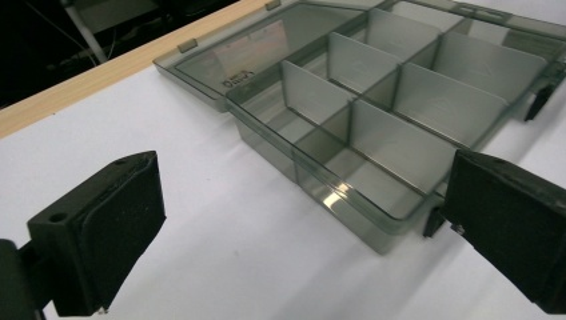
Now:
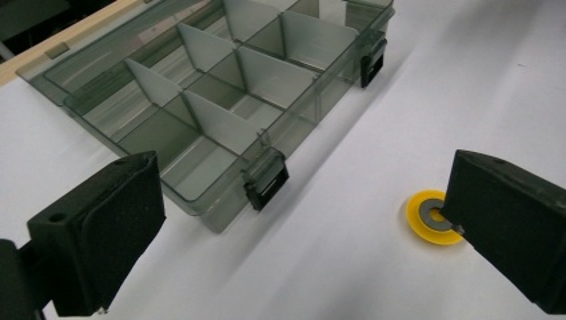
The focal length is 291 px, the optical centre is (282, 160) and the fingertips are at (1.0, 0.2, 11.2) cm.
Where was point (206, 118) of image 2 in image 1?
[368, 130]
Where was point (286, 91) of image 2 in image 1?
[450, 115]
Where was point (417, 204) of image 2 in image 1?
out of view
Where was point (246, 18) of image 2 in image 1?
[391, 34]
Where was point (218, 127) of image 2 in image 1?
[378, 141]
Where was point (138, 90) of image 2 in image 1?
[279, 91]
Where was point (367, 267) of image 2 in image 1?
out of view
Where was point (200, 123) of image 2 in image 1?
[354, 136]
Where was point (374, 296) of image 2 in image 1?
out of view
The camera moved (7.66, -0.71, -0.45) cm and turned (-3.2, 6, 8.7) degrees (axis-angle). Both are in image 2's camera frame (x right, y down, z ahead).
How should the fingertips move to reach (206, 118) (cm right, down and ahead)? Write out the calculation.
In image 1: (368, 130)
Lens distortion: small
Corrected for the turn = (368, 130) rotated by (3.2, -6, -8.7) degrees = (330, 104)
Disparity in x = 330 - 206 = 124 px
Pixels from centre = 330 - 282 = 48 px
Depth = (focal length * move right - pixels from centre * move ahead) / disparity = (291 * 7.66 - 48 * (-0.45)) / 124 = (2229.06 - (-21.6)) / 124 = 2250.66 / 124 = 18.2 cm
Right of the camera = (x - centre x) * depth / focal length = (206 - 282) * 18.2 / 291 = -4.8 cm
Down from the camera = (y - centre y) * depth / focal length = (118 - 160) * 18.2 / 291 = -2.6 cm
From the fingertips = (right, down, depth) - fingertips = (-4.8, -2.6, 18.2) - (1.0, 0.2, 11.2) = (-5.8, -2.8, 7.0) cm
Between the fingers? no
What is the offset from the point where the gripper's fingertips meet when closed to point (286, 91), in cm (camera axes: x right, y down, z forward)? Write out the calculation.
In image 1: (450, 115)
Lens distortion: small
Corrected for the turn = (450, 115) rotated by (3.2, -6, -8.7) degrees = (404, 79)
Disparity in x = 404 - 286 = 118 px
Pixels from centre = 404 - 282 = 122 px
Depth = (focal length * move right - pixels from centre * move ahead) / disparity = (291 * 7.66 - 122 * (-0.45)) / 118 = (2229.06 - (-54.9)) / 118 = 2283.96 / 118 = 19.4 cm
Right of the camera = (x - centre x) * depth / focal length = (286 - 282) * 19.4 / 291 = 0.3 cm
Down from the camera = (y - centre y) * depth / focal length = (91 - 160) * 19.4 / 291 = -4.6 cm
From the fingertips = (right, down, depth) - fingertips = (0.3, -4.6, 19.4) - (1.0, 0.2, 11.2) = (-0.7, -4.8, 8.2) cm
Between the fingers? no
